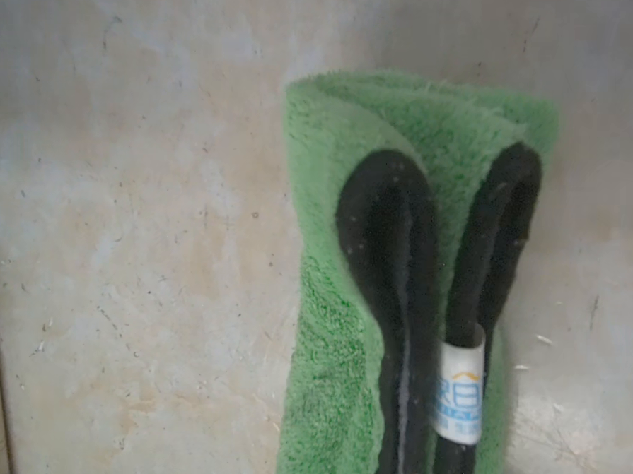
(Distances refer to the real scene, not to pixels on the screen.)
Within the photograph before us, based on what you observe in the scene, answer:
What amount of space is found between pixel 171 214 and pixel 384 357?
0.496ft

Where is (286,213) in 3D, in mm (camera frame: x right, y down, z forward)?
(-11, -9, 205)

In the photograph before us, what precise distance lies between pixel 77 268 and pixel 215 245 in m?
0.104

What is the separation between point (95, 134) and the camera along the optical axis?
0.256 meters

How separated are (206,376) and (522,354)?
15.9cm

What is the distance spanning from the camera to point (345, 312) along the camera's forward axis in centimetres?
15.1

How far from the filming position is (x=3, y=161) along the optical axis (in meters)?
0.301

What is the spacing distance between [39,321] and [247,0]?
0.231 meters

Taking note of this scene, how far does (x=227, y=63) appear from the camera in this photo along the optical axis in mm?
204

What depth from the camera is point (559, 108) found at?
0.139 meters

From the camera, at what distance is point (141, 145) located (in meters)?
0.240

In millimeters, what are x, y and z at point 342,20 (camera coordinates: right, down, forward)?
(11, -72, 173)

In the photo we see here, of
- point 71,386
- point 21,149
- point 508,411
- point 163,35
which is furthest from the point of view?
point 71,386

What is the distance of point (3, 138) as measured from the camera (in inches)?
11.67

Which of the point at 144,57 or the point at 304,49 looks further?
the point at 144,57

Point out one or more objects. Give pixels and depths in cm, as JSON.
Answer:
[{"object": "rag", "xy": [345, 369], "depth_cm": 15.4}]

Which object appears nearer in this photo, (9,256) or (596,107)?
(596,107)

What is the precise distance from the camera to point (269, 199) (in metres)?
0.208
